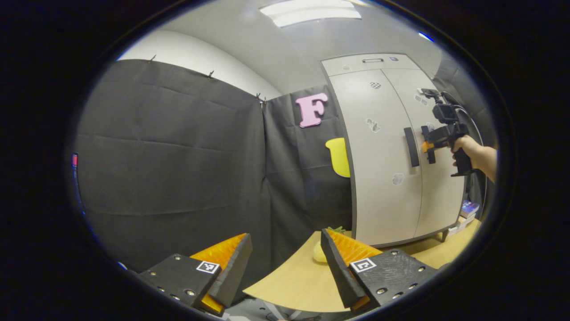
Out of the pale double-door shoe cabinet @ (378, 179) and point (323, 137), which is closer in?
Looks like the pale double-door shoe cabinet @ (378, 179).
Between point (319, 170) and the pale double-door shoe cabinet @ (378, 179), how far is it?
approx 71.0 cm
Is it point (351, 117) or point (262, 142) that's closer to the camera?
Going with point (351, 117).
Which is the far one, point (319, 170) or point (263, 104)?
My answer is point (263, 104).
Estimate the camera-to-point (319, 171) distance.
Roughly 114.6 cm from the viewpoint.
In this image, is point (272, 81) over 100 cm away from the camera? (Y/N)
Y
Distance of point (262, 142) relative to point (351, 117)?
The distance is about 97.0 cm.
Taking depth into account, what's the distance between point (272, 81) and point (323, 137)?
Somewhere around 222.7 cm.
